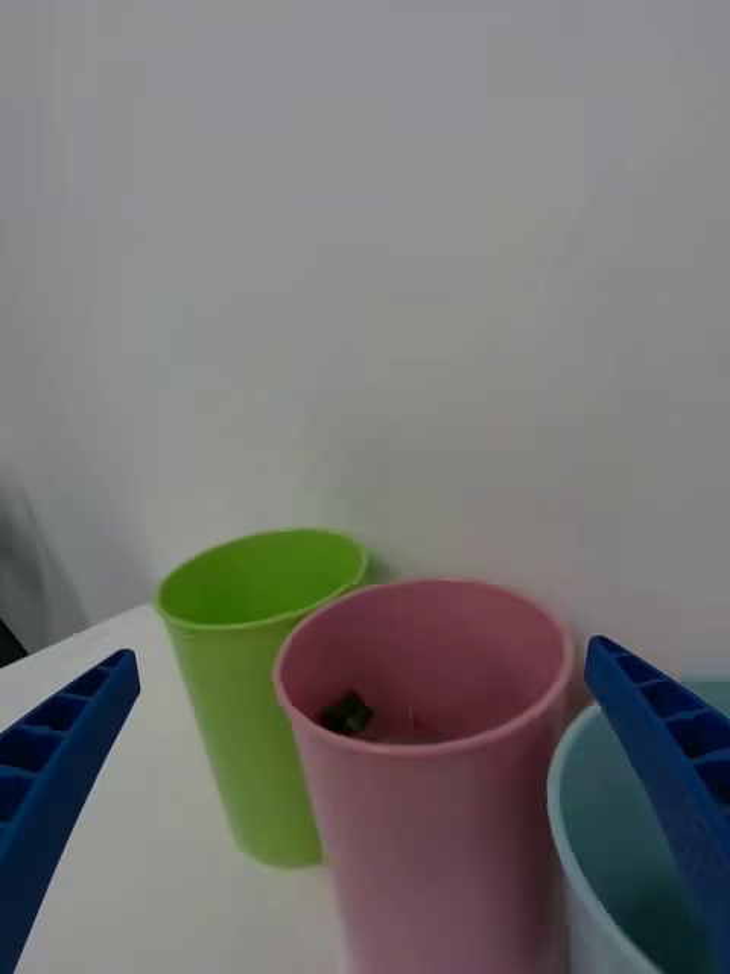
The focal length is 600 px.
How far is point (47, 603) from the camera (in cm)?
167.1
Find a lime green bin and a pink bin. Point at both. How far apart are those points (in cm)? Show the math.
Lime green bin: pixel (234, 705), depth ≈ 40.8 cm
Pink bin: pixel (463, 849), depth ≈ 28.3 cm
Gap in the image plane ≈ 13.7 cm
Depth gap = 40.8 − 28.3 = 12.5 cm
Distance = √(gap in the image plane² + depth gap²) = √(13.7² + 12.5²) = 18.5 cm
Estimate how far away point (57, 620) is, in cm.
163.9
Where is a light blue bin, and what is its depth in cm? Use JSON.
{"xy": [624, 894], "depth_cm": 28.5}
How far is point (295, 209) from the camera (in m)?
0.426
